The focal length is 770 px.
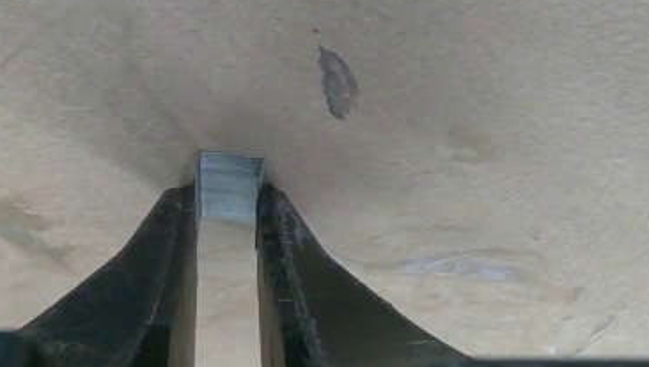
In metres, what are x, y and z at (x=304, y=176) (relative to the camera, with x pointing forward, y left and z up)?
(0.146, 0.004, 0.002)

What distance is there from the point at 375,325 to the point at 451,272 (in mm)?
77

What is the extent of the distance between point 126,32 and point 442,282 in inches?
3.22

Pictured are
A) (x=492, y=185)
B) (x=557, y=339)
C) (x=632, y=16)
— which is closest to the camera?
(x=632, y=16)

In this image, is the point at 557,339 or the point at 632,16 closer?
the point at 632,16

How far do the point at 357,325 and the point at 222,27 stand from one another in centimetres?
6.0

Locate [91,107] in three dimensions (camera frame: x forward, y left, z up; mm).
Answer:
(138, 43, 14)

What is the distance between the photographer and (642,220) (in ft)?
0.489

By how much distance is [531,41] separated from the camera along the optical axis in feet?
0.410

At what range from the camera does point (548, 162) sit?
0.463 ft

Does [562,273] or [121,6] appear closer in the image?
[121,6]

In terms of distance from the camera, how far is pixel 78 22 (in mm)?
126

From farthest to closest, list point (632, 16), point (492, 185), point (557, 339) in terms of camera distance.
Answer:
1. point (557, 339)
2. point (492, 185)
3. point (632, 16)

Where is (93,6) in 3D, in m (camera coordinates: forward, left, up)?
(0.124, 0.039, 0.030)

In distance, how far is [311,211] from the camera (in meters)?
0.152

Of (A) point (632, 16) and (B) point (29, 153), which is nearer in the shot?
(A) point (632, 16)

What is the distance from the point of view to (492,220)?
0.151m

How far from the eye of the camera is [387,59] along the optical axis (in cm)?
12.9

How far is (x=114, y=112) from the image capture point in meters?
0.138

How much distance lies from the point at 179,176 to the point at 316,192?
27 millimetres

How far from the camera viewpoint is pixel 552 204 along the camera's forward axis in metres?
0.148

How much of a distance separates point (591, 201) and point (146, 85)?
83 mm

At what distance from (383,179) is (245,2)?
0.143ft
